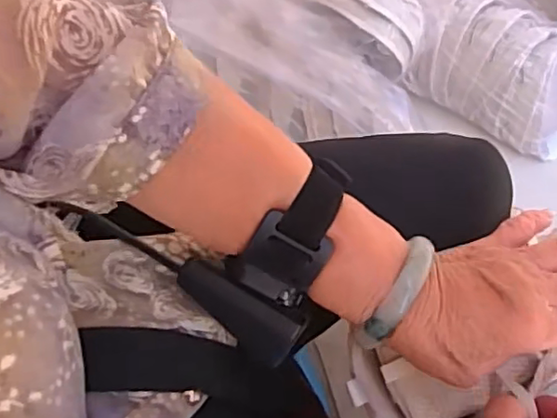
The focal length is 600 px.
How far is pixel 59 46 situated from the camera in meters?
0.27

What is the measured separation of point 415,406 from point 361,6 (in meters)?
0.53

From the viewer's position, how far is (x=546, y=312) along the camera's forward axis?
295 millimetres

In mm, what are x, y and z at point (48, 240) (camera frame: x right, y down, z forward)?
(-95, 14, 290)

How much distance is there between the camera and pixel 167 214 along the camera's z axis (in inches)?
11.88

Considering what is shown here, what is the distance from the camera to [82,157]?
0.27 meters

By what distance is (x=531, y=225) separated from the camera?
341 mm

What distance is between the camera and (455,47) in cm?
76.9

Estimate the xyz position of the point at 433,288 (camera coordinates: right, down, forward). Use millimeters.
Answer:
(80, 41, 300)

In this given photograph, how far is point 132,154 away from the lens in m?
0.28

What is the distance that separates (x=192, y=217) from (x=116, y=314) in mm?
74

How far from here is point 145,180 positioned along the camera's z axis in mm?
287

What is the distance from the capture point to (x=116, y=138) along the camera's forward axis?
0.27m

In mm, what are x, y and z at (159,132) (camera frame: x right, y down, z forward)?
(-48, -33, 276)
